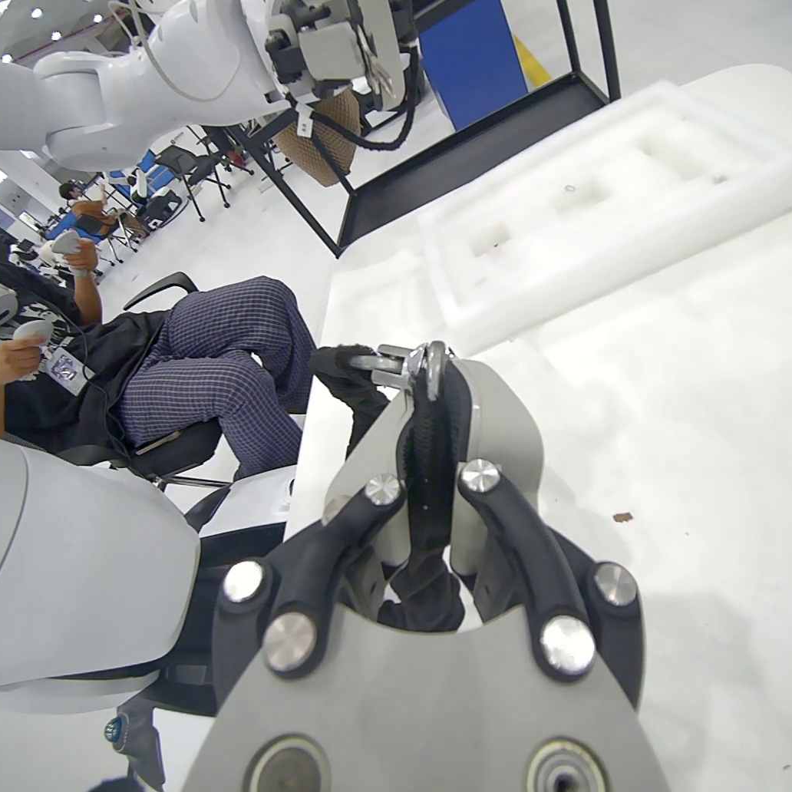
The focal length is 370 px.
[INFO] length estimate for the white foam tray at (659, 176): 11.7in
